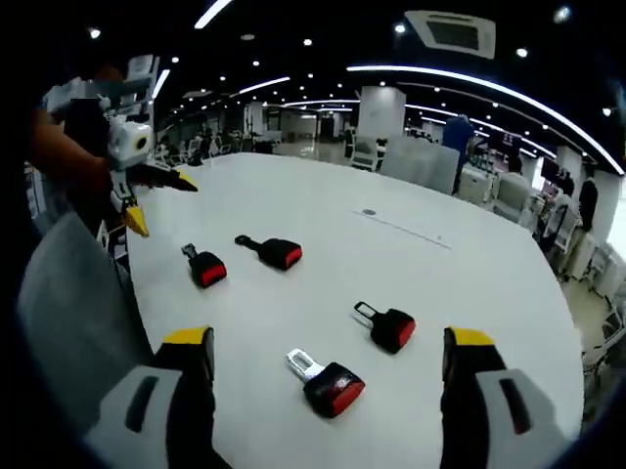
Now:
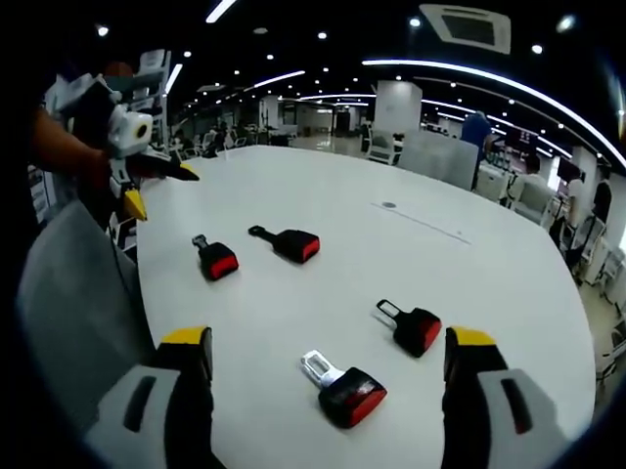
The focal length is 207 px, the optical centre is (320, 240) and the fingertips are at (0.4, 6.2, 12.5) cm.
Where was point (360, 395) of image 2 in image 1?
[340, 387]
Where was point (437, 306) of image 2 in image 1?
[415, 308]
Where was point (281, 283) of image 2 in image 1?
[266, 290]
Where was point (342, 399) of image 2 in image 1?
[325, 391]
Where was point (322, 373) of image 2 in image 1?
[305, 368]
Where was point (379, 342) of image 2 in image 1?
[357, 340]
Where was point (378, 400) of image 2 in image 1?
[357, 391]
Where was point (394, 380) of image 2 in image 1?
[372, 374]
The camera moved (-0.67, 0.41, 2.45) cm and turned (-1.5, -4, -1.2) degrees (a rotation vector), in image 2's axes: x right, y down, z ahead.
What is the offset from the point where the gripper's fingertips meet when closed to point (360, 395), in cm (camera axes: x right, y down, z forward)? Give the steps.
Same point in image 1: (340, 387)
Lens distortion: too large to triangulate
Depth by eye ≈ 13.3 cm
Right of the camera ≈ 3.3 cm
Down from the camera ≈ 12.8 cm
Offset = (right, down, depth) − fingertips = (3.3, 12.8, 13.3) − (0.4, 6.2, 12.5) = (2.9, 6.6, 0.8) cm
Is that point where the fingertips would close? no
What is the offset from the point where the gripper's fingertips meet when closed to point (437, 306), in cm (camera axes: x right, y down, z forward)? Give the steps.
Same point in image 1: (415, 308)
Lens distortion: too large to triangulate
Depth by eye ≈ 25.4 cm
Right of the camera ≈ 16.9 cm
Down from the camera ≈ 9.6 cm
Offset = (right, down, depth) − fingertips = (16.9, 9.6, 25.4) − (0.4, 6.2, 12.5) = (16.5, 3.4, 12.9) cm
Is that point where the fingertips would close? no
